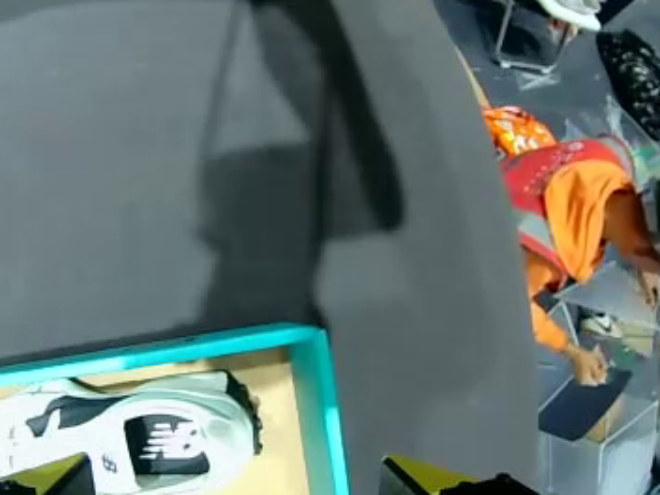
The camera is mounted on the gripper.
Distance from the point at <330, 212> to the white shoe at pixel <109, 435> (cm)?
27.5cm
How far does the camera sit from the white shoe at pixel <109, 435> (cm)?
21.6cm
Need to know the nearer one: the point at <499, 107> or the point at <319, 25>.
the point at <319, 25>
What's the straight distance from the point at <413, 447> over to the point at <499, 107> (cm)?
148.8cm
closer to camera: the point at <413, 447> or the point at <458, 171>?
the point at <413, 447>
